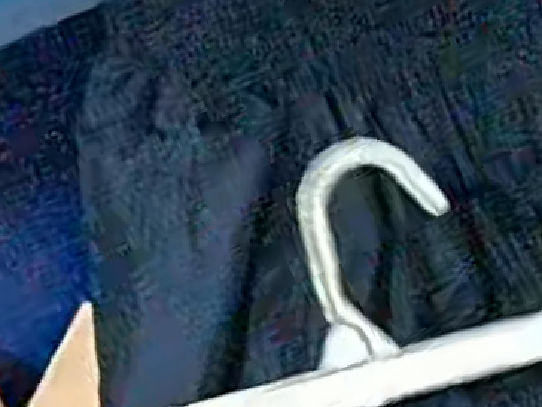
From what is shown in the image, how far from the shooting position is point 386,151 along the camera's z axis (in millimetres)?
368

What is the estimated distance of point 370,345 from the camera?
363mm

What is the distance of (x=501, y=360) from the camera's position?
1.265 ft

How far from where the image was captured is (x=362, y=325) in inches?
14.27
